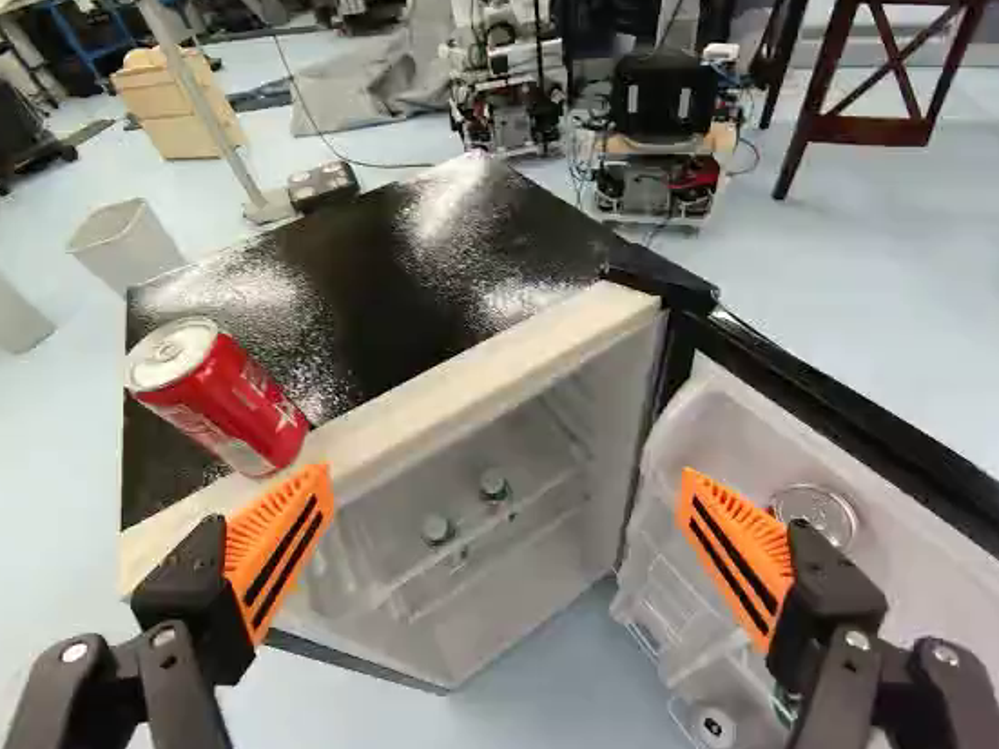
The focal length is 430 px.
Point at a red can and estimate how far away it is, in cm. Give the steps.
Pixel: (189, 370)
Edges: (186, 434), (252, 360)
Span in the image = sqrt((252 - 186)^2 + (434 - 360)^2) = 99 px
Real span ≈ 5.6 cm
Distance = focal length * real span / span in the image = 430 * 5.6 / 99 = 24.3 cm
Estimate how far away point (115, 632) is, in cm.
102.7
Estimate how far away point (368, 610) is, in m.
0.59
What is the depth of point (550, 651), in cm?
90.0
